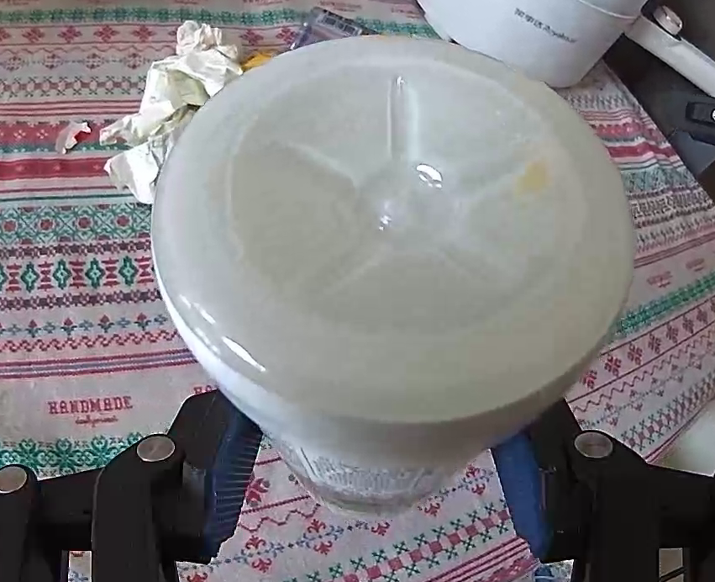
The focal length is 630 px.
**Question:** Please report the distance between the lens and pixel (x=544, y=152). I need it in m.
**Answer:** 0.071 meters

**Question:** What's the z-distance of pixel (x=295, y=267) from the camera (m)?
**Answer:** 0.062 meters

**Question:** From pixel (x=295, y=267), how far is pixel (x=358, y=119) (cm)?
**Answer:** 2.6 centimeters

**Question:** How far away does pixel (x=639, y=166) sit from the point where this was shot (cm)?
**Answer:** 46.8 centimeters

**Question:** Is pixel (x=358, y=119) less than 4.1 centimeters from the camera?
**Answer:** no

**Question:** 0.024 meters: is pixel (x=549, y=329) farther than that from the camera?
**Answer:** yes

